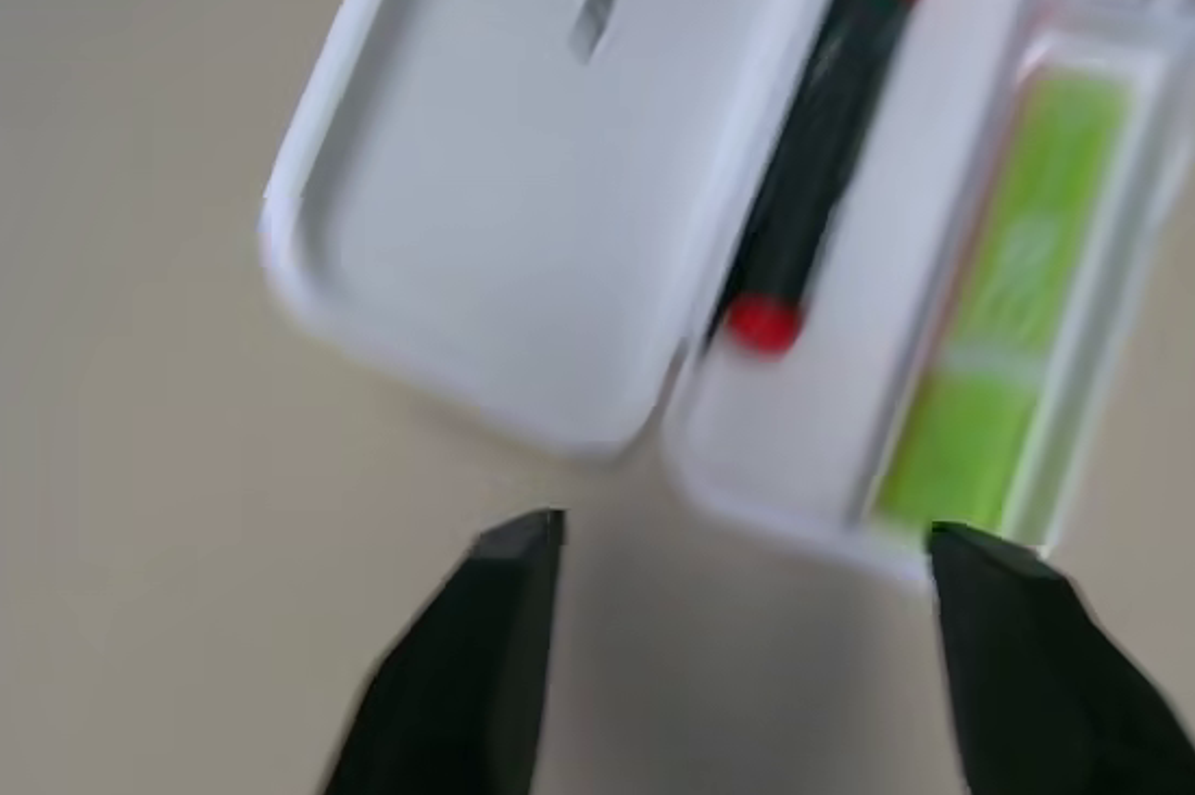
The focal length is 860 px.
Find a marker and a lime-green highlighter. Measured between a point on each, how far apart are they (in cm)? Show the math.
Marker: pixel (846, 74), depth ≈ 19.5 cm
Lime-green highlighter: pixel (961, 444), depth ≈ 17.9 cm
Difference across the image ≈ 8.8 cm
Depth difference = 19.5 − 17.9 = 1.6 cm
Distance = √(difference across the image² + depth difference²) = √(8.8² + 1.6²) = 8.9 cm
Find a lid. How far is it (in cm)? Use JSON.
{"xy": [518, 174], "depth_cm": 15.9}
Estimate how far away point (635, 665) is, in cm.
19.5
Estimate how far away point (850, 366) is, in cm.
19.5
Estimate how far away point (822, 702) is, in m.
0.19
